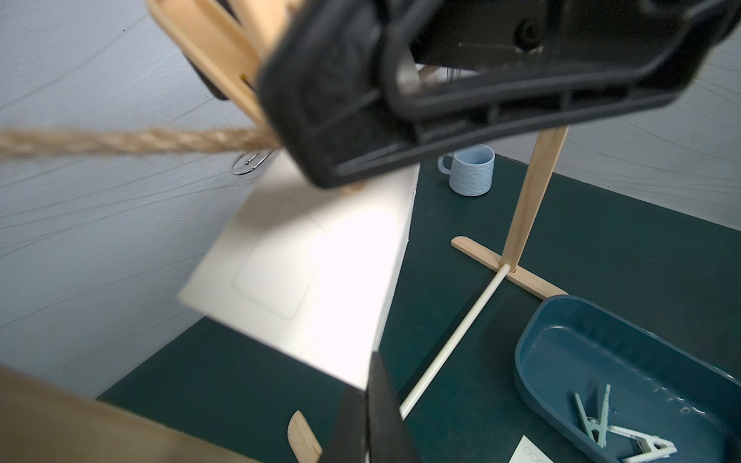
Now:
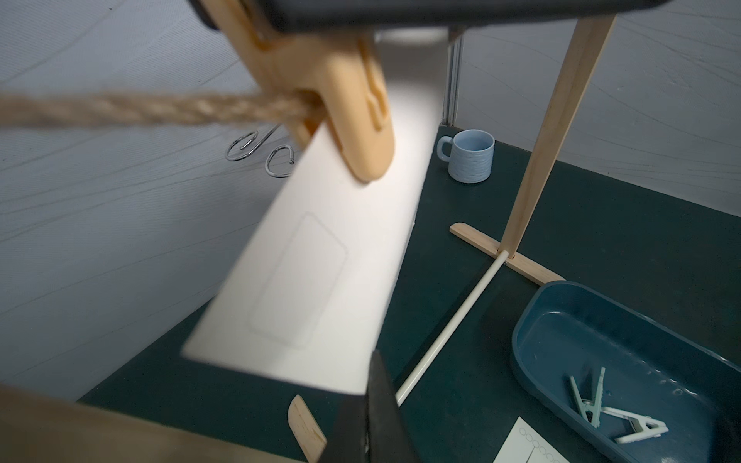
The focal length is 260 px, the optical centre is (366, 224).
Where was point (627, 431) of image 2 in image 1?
[635, 452]
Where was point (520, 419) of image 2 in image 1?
[525, 438]
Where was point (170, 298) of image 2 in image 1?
[172, 311]
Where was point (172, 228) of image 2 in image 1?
[175, 241]
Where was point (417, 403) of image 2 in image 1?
[420, 419]
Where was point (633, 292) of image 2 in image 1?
[636, 307]
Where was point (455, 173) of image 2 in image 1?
[456, 185]
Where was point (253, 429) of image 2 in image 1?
[252, 446]
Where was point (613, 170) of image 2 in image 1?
[613, 184]
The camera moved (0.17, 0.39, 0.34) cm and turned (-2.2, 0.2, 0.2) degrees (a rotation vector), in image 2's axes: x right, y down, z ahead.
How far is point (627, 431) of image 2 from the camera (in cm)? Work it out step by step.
In image 1: (635, 452)
Lens distortion: small, but non-square pixels can throw off triangulation
Depth ~ 31.1 cm
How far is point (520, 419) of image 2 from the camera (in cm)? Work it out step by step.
In image 1: (525, 438)
Lens distortion: small, but non-square pixels can throw off triangulation
Depth ~ 33.6 cm
